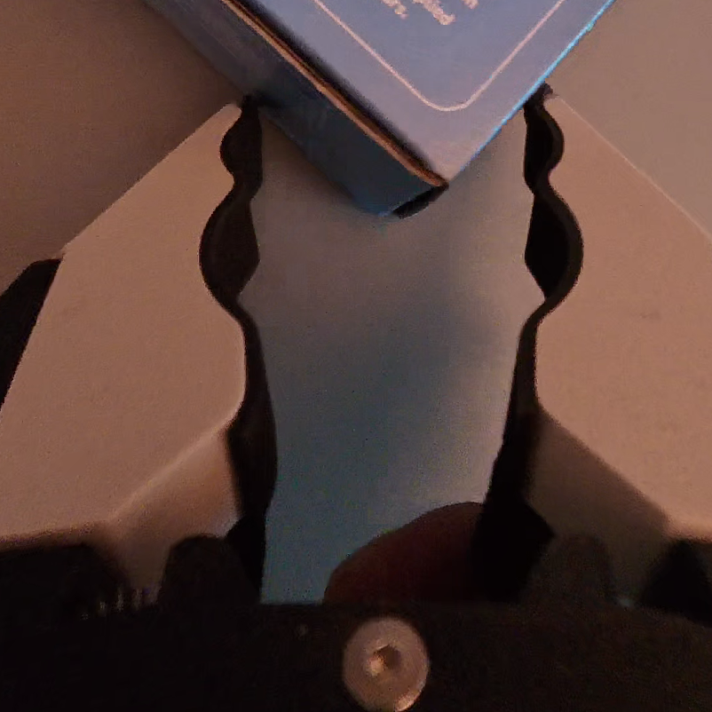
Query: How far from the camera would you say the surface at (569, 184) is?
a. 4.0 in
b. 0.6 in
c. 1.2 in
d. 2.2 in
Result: a.
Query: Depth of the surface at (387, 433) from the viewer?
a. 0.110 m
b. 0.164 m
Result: b.
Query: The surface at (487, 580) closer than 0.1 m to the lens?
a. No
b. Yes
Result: a.
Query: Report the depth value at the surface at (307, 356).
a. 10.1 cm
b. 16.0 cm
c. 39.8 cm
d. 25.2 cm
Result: b.
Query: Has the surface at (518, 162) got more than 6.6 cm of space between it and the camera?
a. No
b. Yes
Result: b.
